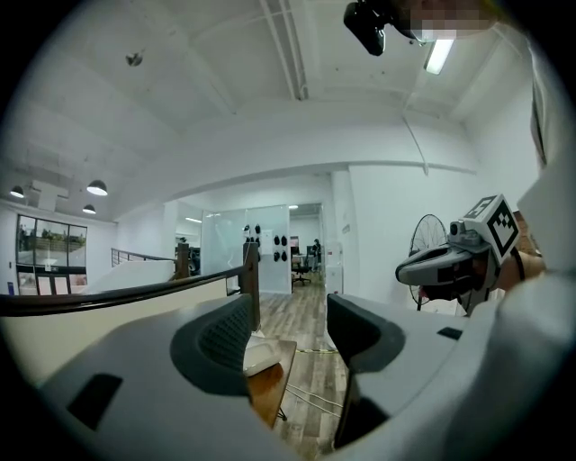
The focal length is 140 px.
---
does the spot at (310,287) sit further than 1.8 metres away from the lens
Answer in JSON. {"estimate": true}
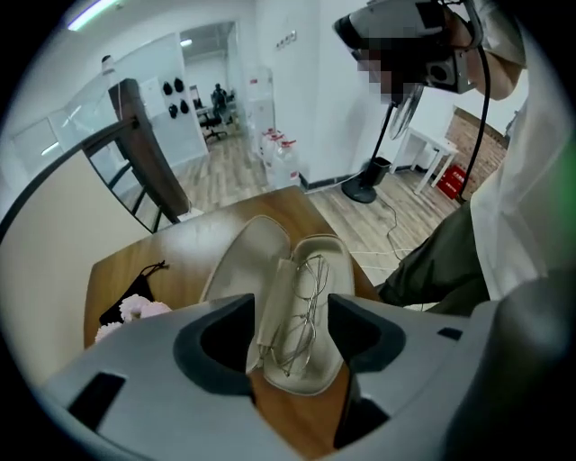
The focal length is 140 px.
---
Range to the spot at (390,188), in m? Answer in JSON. {"estimate_m": 1.53}
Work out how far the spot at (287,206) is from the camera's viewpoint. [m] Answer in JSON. {"estimate_m": 0.26}
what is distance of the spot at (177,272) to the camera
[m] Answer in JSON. {"estimate_m": 0.17}
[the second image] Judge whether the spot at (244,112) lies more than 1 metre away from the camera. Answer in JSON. {"estimate": true}
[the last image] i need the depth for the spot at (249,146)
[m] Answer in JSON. {"estimate_m": 2.36}
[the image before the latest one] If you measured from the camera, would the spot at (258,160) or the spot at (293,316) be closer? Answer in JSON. {"estimate": "spot at (258,160)"}
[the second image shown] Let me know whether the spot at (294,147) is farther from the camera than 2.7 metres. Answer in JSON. {"estimate": false}
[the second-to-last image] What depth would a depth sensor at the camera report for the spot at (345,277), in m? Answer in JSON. {"estimate_m": 2.16}
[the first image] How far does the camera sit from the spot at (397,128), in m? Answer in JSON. {"estimate_m": 1.30}
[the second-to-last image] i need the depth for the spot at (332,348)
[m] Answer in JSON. {"estimate_m": 1.26}
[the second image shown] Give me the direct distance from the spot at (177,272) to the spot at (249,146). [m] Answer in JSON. {"estimate_m": 2.83}
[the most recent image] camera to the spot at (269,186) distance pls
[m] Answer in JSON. {"estimate_m": 1.53}
